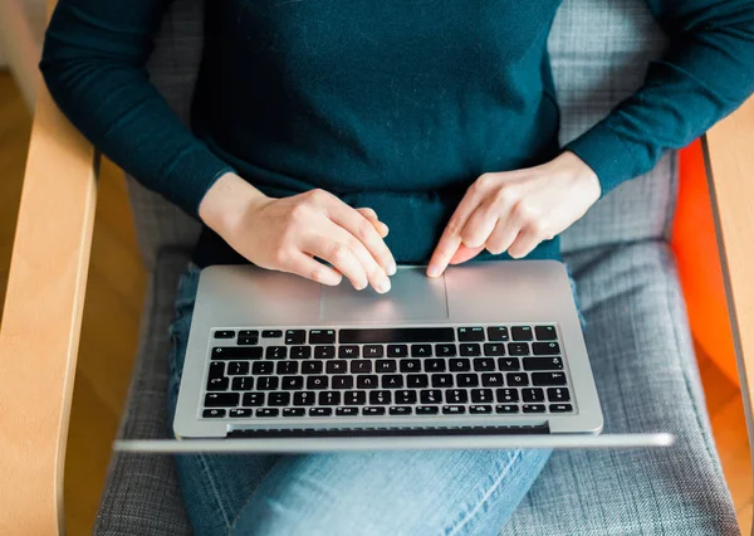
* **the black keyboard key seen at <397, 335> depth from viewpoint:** 0.987 meters
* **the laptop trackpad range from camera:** 1.012 meters
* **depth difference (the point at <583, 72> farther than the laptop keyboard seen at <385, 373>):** 0.164 meters
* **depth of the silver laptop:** 0.972 meters
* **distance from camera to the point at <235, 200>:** 1.022 meters
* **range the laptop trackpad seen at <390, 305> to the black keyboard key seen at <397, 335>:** 0.035 meters
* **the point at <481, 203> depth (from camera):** 1.017 meters
